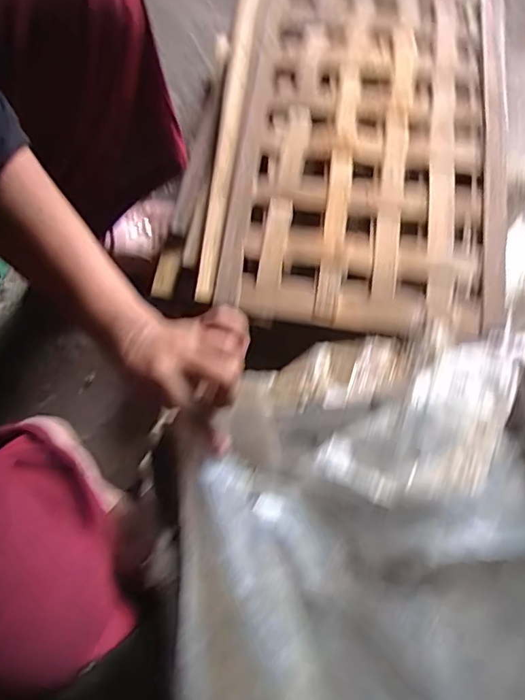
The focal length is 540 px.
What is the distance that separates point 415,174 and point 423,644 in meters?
0.538

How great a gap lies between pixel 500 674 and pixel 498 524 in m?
0.112

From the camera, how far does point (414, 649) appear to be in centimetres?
42.5

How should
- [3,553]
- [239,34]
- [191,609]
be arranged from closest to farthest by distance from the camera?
[3,553] < [191,609] < [239,34]

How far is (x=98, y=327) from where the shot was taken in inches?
17.69

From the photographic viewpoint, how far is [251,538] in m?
0.432

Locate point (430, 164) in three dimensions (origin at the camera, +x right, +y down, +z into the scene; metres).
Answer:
(0.212, -0.233, 0.680)

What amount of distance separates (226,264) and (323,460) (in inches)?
12.17

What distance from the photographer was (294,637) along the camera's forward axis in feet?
1.361

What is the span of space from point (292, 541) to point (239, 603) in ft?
0.204

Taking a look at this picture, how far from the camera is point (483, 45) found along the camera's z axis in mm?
767

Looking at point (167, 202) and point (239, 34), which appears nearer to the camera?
point (239, 34)

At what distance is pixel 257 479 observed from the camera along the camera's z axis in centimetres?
44.7

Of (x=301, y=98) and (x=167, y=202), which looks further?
(x=167, y=202)

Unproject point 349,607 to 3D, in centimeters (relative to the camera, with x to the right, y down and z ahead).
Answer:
(7.0, 20.7, 43.3)

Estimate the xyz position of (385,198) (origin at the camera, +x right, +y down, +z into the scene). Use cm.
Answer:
(15.2, -18.7, 67.0)

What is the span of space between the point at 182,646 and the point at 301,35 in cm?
76.8

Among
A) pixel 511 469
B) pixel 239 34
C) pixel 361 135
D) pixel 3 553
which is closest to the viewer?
pixel 3 553

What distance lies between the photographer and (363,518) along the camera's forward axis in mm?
450

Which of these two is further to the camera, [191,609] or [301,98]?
[301,98]

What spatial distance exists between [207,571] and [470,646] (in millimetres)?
216

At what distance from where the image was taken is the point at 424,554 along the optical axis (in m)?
0.441

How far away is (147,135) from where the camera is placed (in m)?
0.620
